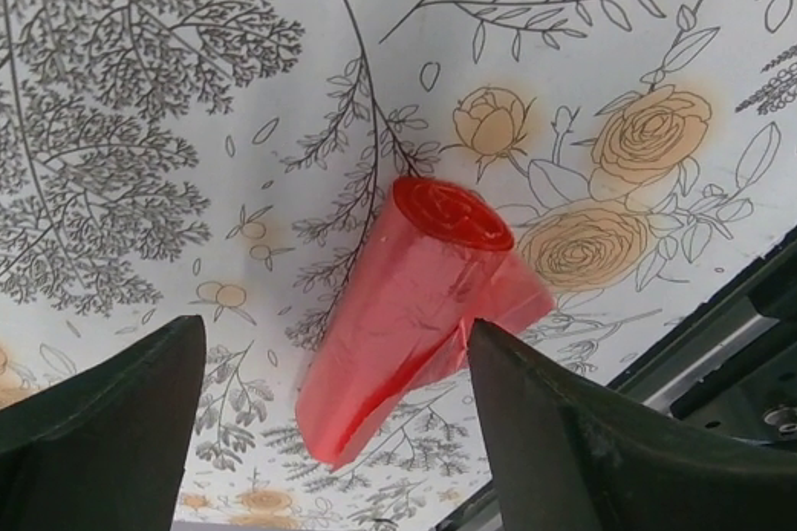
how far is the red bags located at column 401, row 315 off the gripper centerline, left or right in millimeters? Right by 16 millimeters
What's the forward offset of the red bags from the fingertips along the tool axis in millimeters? 7 millimeters
